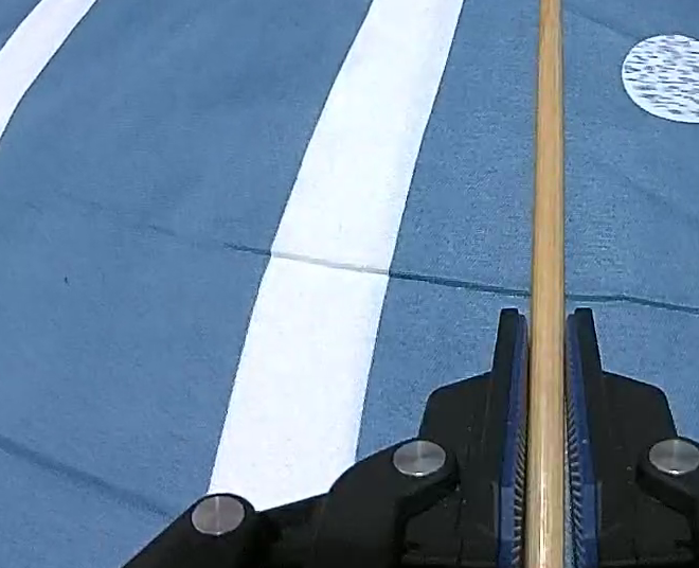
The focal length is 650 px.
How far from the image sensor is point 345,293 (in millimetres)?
144

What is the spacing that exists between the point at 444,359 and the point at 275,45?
0.358 feet

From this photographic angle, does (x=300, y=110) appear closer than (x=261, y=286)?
No

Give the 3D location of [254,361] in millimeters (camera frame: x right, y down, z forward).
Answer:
(-21, 17, 140)

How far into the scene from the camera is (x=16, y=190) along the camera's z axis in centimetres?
17.4

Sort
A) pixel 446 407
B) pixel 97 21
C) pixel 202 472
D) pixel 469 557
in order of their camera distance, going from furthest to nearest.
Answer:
1. pixel 97 21
2. pixel 202 472
3. pixel 446 407
4. pixel 469 557

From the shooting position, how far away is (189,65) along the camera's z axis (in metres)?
0.188

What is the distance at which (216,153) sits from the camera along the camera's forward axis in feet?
0.554

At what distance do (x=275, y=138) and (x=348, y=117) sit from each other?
2.0 cm

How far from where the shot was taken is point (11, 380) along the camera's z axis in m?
0.145

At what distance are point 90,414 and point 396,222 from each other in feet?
0.278

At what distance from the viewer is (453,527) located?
7.3cm

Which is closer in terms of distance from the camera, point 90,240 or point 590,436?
point 590,436

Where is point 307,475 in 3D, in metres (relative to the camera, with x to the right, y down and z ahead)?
(-0.010, 0.038, 0.126)

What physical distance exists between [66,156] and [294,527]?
0.139 m

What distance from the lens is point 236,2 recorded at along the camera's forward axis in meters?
0.200

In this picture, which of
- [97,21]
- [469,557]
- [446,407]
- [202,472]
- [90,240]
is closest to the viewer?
[469,557]

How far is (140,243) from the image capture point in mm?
158

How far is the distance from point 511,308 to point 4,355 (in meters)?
0.124

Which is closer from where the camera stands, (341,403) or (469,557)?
(469,557)

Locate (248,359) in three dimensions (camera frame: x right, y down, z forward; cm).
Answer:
(-2.2, 1.6, 14.0)

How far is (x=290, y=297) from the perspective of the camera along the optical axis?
0.477 feet

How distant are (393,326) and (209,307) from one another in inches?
1.67
